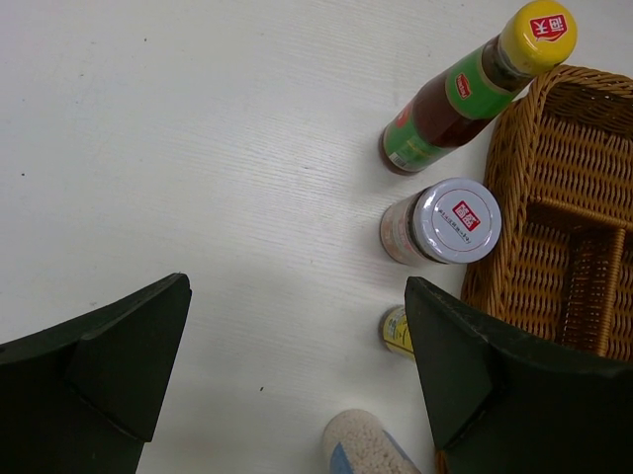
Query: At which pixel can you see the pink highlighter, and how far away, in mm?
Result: No pink highlighter in view, so I can't say.
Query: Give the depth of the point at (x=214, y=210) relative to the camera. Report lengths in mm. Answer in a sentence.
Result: Along the camera's viewing axis, the point at (x=214, y=210) is 342 millimetres out.
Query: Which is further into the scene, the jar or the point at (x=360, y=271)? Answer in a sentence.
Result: Of the jar and the point at (x=360, y=271), the more remote from the camera is the point at (x=360, y=271).
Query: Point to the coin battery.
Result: This image doesn't seem to have a coin battery in it.
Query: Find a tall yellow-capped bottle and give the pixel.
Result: (x=445, y=99)
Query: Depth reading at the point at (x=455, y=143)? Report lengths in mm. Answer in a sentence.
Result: From the lens, the point at (x=455, y=143) is about 275 millimetres away.
